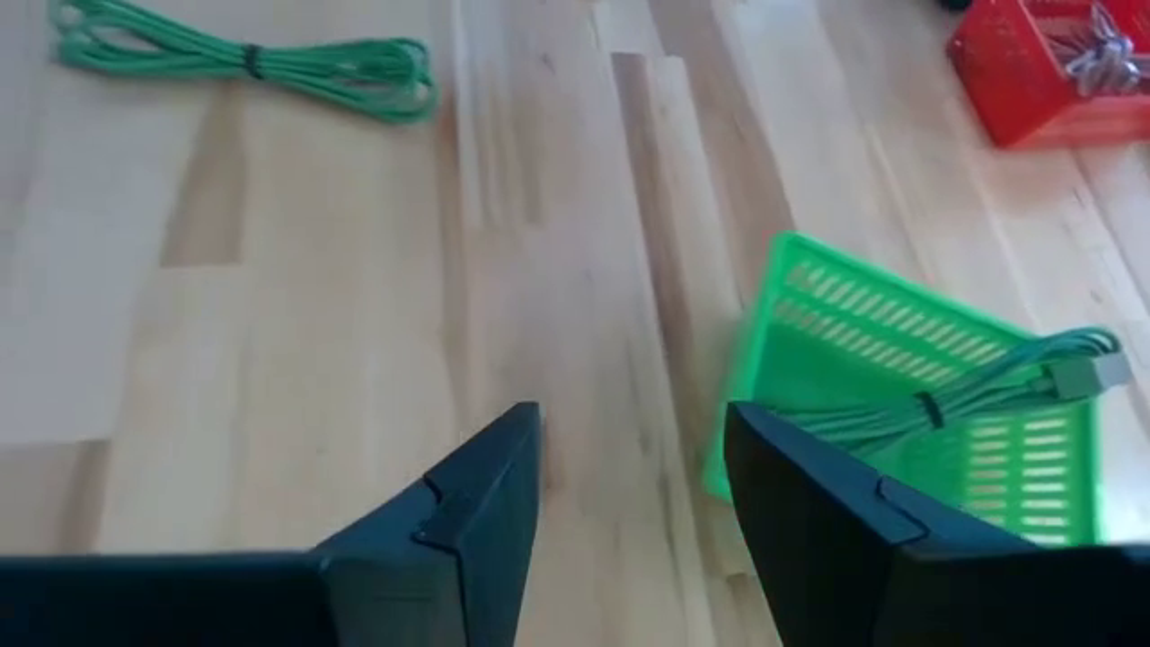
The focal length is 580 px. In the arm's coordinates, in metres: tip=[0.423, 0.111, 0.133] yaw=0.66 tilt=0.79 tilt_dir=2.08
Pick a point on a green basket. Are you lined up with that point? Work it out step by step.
Green basket: at (852, 340)
Going straight down, the gripper lands at: (559, 508)
Offset right in the picture ≈ 0.135 m
Offset up in the picture ≈ 0.078 m
Picture right, in the arm's axes = (cos(yaw), sin(yaw)) = (cos(0.66), sin(0.66)) = (0.790, 0.613)
Picture up, in the arm's axes = (-sin(yaw), cos(yaw)) = (-0.613, 0.790)
Move = offset right * picture right + offset up * picture up = 0.135 * (0.790, 0.613) + 0.078 * (-0.613, 0.790) = (0.059, 0.144) m
Target = tip + move = (0.423, 0.111) + (0.059, 0.144) = (0.482, 0.255) m
Distance to move = sqrt(0.059^2 + 0.144^2) = 0.156 m
Lined up (within 0.02 m)? 0.156 >= 0.02, so no
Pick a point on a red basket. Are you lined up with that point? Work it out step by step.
Red basket: at (1035, 114)
Going straight down, the gripper lands at: (559, 508)
Offset right in the picture ≈ 0.276 m
Offset up in the picture ≈ 0.228 m
Picture right, in the arm's axes = (cos(yaw), sin(yaw)) = (cos(0.66), sin(0.66)) = (0.790, 0.613)
Picture up, in the arm's axes = (-sin(yaw), cos(yaw)) = (-0.613, 0.790)
Move = offset right * picture right + offset up * picture up = 0.276 * (0.790, 0.613) + 0.228 * (-0.613, 0.790) = (0.078, 0.349) m
Target = tip + move = (0.423, 0.111) + (0.078, 0.349) = (0.501, 0.460) m
Distance to move = sqrt(0.078^2 + 0.349^2) = 0.358 m
Lined up (within 0.02 m)? 0.358 >= 0.02, so no
